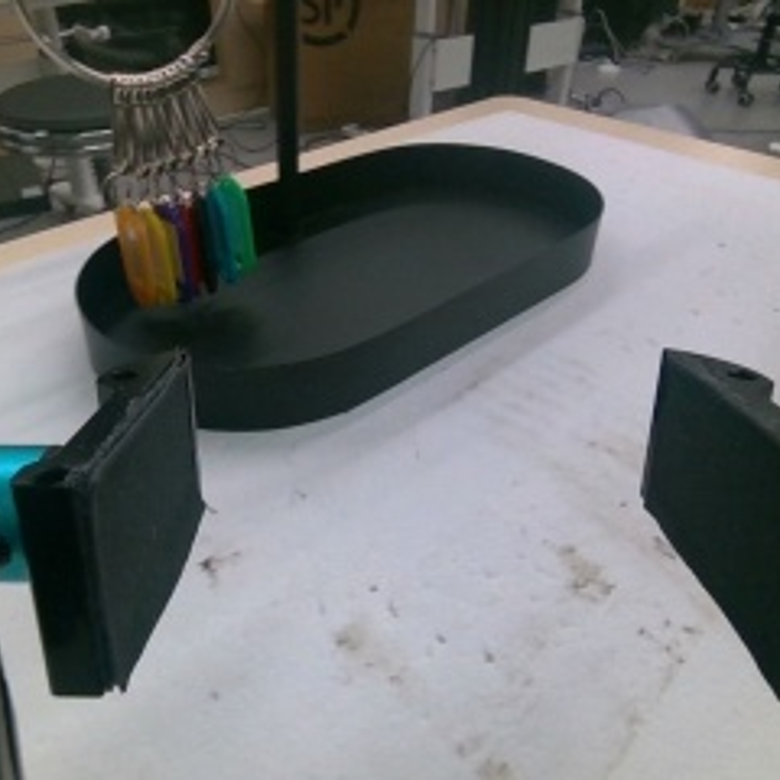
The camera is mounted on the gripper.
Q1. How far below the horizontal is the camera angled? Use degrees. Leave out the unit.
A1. 37

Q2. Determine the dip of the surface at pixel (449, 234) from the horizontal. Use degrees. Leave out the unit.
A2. 1

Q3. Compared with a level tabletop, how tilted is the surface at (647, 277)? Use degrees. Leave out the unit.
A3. 0

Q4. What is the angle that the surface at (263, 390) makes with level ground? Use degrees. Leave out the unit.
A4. 89

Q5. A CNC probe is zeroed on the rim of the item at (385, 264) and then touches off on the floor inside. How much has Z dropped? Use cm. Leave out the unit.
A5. 3

